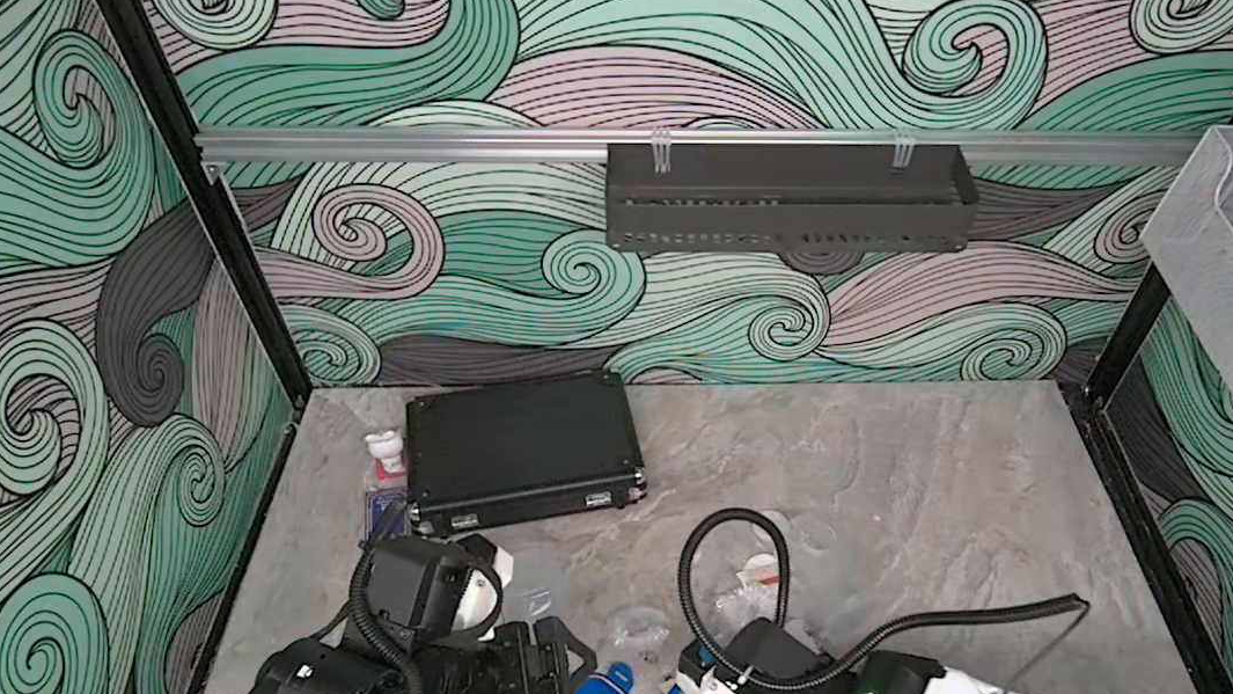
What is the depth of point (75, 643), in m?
0.81
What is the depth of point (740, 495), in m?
1.12
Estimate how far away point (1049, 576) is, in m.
1.03
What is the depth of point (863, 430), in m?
1.19
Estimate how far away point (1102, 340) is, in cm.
120.8
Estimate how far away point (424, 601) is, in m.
0.57
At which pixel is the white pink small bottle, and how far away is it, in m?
(391, 474), 1.108 m
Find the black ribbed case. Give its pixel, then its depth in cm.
(538, 448), 108.0 cm
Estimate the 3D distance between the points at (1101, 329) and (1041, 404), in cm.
13.0
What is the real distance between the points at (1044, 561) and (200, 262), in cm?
110.4
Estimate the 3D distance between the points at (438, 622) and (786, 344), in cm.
78.1
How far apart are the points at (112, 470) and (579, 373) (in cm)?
57.6
